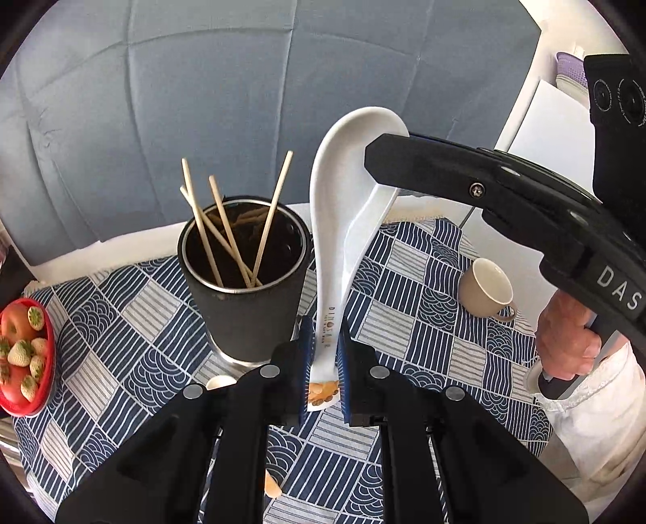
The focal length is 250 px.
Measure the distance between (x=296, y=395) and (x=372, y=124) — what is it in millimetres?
90

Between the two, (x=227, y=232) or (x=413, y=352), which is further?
(x=413, y=352)

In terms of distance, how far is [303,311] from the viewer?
0.333 meters

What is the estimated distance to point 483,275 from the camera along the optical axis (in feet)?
1.260

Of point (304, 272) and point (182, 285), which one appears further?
point (182, 285)

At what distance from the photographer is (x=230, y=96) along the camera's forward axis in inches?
10.00

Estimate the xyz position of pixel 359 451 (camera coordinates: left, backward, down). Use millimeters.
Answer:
(-44, -224, 220)

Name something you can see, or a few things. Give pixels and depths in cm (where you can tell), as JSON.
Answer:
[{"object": "long white ceramic spoon", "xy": [335, 242], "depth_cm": 9.8}, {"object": "beige cup", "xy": [485, 286]}, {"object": "blue patterned cloth", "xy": [420, 322], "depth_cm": 35.5}, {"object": "black utensil holder", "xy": [250, 314], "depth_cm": 17.3}, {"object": "small printed spoon", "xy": [220, 381]}]

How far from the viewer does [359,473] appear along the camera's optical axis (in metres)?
0.205

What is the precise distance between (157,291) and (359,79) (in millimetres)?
430

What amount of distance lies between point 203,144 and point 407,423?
14.53 inches

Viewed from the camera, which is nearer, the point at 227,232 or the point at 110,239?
the point at 227,232

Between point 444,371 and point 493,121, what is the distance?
1.922 ft

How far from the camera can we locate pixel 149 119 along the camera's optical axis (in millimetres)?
224

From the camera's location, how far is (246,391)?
6.7cm

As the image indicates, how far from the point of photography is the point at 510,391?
0.951ft

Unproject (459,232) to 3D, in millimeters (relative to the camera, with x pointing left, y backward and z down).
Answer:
(-322, -516, -70)

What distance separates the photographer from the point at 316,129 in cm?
34.4
